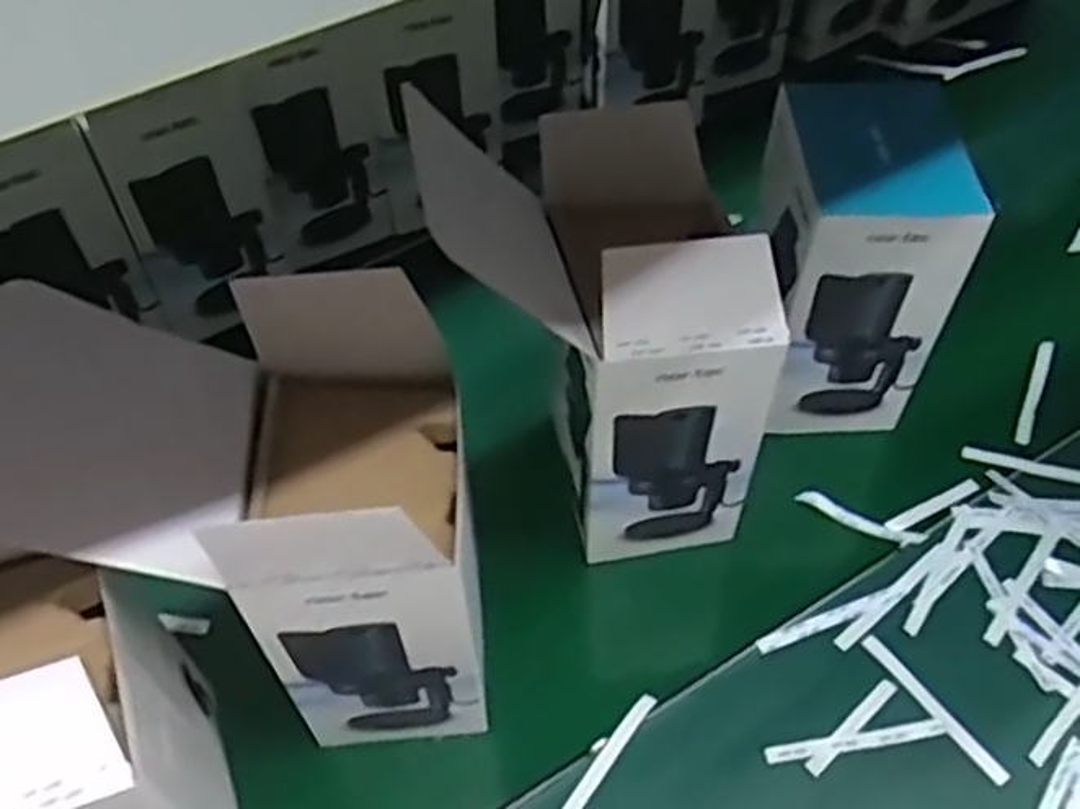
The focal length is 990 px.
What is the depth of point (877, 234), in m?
0.70
